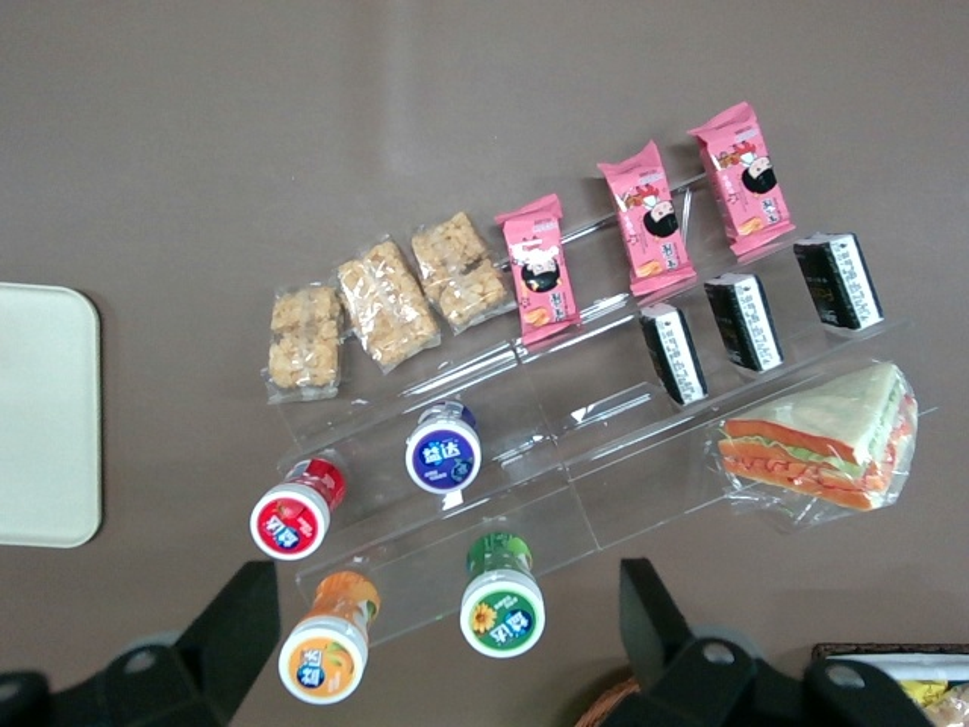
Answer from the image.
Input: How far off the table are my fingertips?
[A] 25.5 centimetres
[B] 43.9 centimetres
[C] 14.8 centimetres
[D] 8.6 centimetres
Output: B
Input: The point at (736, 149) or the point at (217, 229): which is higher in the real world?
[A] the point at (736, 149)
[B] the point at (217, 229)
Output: A
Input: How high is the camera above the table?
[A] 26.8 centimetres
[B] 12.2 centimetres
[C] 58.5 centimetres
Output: C
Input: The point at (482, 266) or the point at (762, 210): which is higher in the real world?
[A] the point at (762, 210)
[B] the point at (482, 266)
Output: A
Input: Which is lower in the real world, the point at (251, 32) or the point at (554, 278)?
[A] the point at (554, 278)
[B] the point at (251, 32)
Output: B
